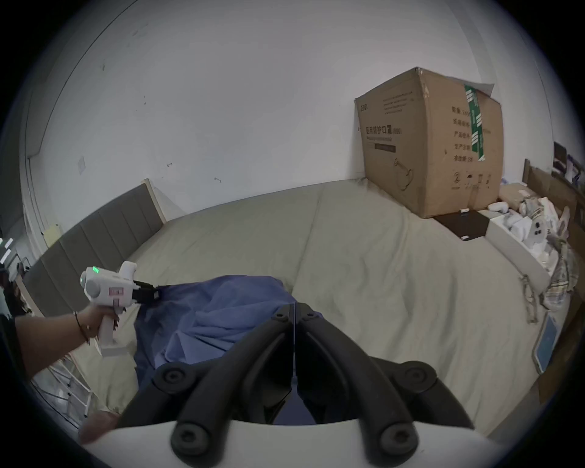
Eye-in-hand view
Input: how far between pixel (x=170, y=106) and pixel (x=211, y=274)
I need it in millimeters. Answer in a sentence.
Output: distance from pixel (x=170, y=106) to pixel (x=211, y=274) is roughly 1148 millimeters
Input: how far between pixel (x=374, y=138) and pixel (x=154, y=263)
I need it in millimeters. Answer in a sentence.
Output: distance from pixel (x=374, y=138) to pixel (x=154, y=263) is roughly 1160 millimeters
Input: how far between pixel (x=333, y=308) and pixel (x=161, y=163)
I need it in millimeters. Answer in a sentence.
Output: distance from pixel (x=333, y=308) to pixel (x=161, y=163) is roughly 1346 millimeters
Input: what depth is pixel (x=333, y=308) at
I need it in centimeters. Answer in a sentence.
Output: The range from the camera to pixel (x=333, y=308) is 28.9 centimeters.
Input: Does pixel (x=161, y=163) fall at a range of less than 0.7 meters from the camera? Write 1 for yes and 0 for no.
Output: 0
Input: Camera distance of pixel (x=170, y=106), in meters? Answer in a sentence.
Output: The camera sees pixel (x=170, y=106) at a depth of 0.736 meters.
